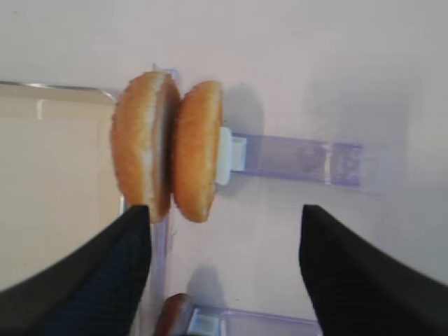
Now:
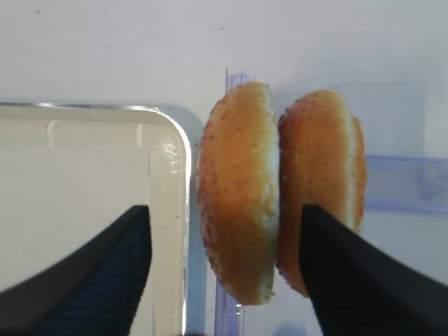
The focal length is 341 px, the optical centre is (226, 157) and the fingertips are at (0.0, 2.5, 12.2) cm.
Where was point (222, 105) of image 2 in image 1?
[130, 83]
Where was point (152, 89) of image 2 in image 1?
[105, 76]
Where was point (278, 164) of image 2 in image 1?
[154, 121]
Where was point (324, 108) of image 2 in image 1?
[202, 91]
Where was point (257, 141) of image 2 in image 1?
[141, 104]
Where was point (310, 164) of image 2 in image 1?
[186, 126]
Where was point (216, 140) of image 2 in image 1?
[120, 105]
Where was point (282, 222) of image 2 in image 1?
[170, 165]
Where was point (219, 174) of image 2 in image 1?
[118, 127]
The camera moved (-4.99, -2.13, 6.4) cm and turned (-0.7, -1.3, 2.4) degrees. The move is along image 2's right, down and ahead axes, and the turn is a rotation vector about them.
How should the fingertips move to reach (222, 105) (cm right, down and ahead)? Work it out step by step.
In image 1: (130, 83)
Lens distortion: small
Without the rotation = (130, 83) rotated by (0.7, 1.3, -2.4) degrees = (135, 83)
Disparity in x = 135 - 222 = -87 px
Pixels from centre = 135 - 226 = -91 px
Depth = (focal length * move right - pixels from centre * move ahead) / disparity = (341 * (-4.99) - (-91) * 6.4) / (-87) = (-1701.59 - (-582.4)) / (-87) = -1119.19 / (-87) = 12.9 cm
Right of the camera = (x - centre x) * depth / focal length = (222 - 226) * 12.9 / 341 = -0.2 cm
Down from the camera = (y - centre y) * depth / focal length = (105 - 157) * 12.9 / 341 = -2.0 cm
Offset = (right, down, depth) - fingertips = (-0.2, -2.0, 12.9) - (0.0, 2.5, 12.2) = (-0.2, -4.5, 0.7) cm
Would closing now pinch that exact spot? no
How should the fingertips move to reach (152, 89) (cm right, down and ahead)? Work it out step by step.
In image 1: (105, 76)
Lens distortion: small
Without the rotation = (105, 76) rotated by (0.7, 1.3, -2.4) degrees = (110, 77)
Disparity in x = 110 - 152 = -42 px
Pixels from centre = 110 - 226 = -116 px
Depth = (focal length * move right - pixels from centre * move ahead) / disparity = (341 * (-4.99) - (-116) * 6.4) / (-42) = (-1701.59 - (-742.4)) / (-42) = -959.19 / (-42) = 22.8 cm
Right of the camera = (x - centre x) * depth / focal length = (152 - 226) * 22.8 / 341 = -4.9 cm
Down from the camera = (y - centre y) * depth / focal length = (89 - 157) * 22.8 / 341 = -4.5 cm
Offset = (right, down, depth) - fingertips = (-4.9, -4.5, 22.8) - (0.0, 2.5, 12.2) = (-4.9, -7.0, 10.6) cm
Would closing now pinch that exact spot? no
